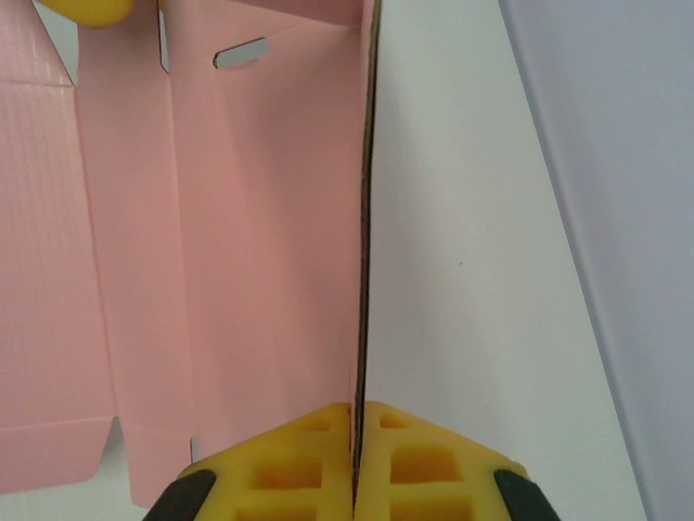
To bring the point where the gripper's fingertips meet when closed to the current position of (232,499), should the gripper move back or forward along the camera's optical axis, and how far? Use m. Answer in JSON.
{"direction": "back", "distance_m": 0.037}

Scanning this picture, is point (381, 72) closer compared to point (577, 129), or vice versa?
point (381, 72)

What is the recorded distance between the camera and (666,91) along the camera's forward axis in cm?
39.9

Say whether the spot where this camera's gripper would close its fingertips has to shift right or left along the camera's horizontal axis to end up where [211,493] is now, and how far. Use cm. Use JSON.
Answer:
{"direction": "left", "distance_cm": 2.0}

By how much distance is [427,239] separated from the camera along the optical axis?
35.5 centimetres

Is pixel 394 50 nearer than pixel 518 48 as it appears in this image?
Yes

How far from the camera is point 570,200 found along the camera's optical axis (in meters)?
0.476

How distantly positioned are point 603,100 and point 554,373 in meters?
0.292

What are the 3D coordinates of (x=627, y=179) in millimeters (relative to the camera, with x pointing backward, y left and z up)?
(-441, -292, 84)

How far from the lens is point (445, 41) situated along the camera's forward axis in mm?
417

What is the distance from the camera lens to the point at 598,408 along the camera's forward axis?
1.373ft

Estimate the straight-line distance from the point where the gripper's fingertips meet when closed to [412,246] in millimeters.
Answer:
261

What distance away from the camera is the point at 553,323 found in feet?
1.354

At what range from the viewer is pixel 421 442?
7.2cm

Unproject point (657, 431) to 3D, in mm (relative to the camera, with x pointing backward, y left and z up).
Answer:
(-453, -333, -185)

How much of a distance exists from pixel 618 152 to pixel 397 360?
1.105 ft

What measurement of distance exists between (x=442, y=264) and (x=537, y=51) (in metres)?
0.310

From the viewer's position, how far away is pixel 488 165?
16.22 inches

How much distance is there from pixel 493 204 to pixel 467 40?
0.177m

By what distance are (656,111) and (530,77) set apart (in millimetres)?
135

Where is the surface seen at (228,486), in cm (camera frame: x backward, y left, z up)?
(-5.9, 1.7, -3.2)

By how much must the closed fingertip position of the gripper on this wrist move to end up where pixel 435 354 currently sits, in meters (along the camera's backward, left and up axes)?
(-0.242, -0.067, -0.039)

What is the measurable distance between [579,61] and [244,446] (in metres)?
0.535

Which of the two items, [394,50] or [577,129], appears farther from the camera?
[577,129]

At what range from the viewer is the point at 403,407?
311 millimetres
